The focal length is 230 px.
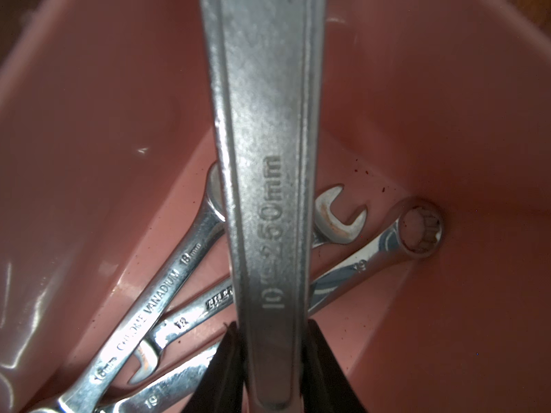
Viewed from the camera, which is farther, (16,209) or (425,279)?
(425,279)

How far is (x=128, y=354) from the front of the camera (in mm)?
120

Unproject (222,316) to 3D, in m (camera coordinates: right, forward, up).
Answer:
(-0.028, 0.125, -0.055)

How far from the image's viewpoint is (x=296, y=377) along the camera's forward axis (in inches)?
2.91

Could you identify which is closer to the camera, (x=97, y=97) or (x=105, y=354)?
(x=97, y=97)

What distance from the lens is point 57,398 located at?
0.385 ft

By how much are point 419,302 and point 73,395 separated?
0.18 metres

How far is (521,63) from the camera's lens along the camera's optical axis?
5.2cm

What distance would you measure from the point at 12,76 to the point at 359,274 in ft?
0.46

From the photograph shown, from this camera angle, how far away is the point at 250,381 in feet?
0.24

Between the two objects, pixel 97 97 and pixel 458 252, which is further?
pixel 458 252

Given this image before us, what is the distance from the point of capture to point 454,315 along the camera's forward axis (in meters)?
0.10

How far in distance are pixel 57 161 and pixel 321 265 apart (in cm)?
11.4

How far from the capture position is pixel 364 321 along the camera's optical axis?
0.435ft

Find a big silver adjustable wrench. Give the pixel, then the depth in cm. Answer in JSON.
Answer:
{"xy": [266, 142], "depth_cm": 5.0}

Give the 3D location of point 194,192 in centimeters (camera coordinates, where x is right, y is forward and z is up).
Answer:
(-4.2, 12.1, 0.7)

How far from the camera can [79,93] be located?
0.06 meters

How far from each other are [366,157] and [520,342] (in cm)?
8.9
